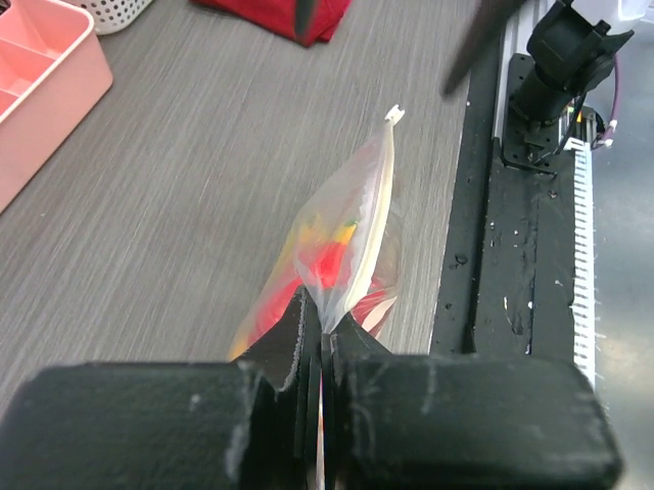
sensor-to-point at (x=160, y=301) distance: 402 mm
camera-nearest of the point at (x=89, y=357) and the point at (x=629, y=142): the point at (x=89, y=357)
the point at (x=112, y=95) depth (from camera): 503 mm
